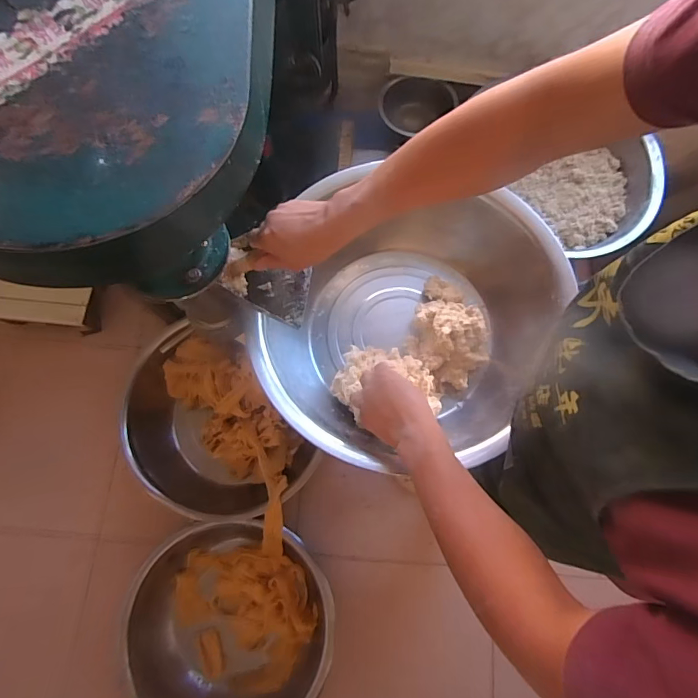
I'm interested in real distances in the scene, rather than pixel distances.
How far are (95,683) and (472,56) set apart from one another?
191.3 centimetres

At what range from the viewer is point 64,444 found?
1585 mm

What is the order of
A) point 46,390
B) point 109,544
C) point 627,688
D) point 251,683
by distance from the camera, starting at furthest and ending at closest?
point 46,390 > point 109,544 > point 251,683 > point 627,688

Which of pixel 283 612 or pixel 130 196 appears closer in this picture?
pixel 130 196

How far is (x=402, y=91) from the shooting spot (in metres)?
1.03

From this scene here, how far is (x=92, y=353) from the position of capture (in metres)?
1.77

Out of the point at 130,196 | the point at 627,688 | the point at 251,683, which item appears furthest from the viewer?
the point at 251,683

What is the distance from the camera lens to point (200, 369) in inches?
49.77

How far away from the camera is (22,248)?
0.29 metres

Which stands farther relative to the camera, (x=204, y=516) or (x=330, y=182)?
(x=204, y=516)

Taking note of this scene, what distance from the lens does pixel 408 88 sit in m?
1.03

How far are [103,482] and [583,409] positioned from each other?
163.3cm

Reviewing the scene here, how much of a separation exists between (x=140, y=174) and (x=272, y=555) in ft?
3.82

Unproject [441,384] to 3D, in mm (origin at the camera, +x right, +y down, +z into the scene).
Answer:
(151, 58, 712)

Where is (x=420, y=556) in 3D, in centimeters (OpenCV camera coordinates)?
(22.0, 63.4, 132.9)

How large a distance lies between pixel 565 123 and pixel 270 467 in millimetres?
1146

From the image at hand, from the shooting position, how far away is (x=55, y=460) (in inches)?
60.58

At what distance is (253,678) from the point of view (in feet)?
3.97

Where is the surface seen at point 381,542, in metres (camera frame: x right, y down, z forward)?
(0.100, 0.604, 1.355)

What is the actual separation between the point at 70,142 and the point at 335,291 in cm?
50.2

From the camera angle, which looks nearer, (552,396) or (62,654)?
(552,396)

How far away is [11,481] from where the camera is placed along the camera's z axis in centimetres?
142.7

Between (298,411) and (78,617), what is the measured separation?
48.32 inches
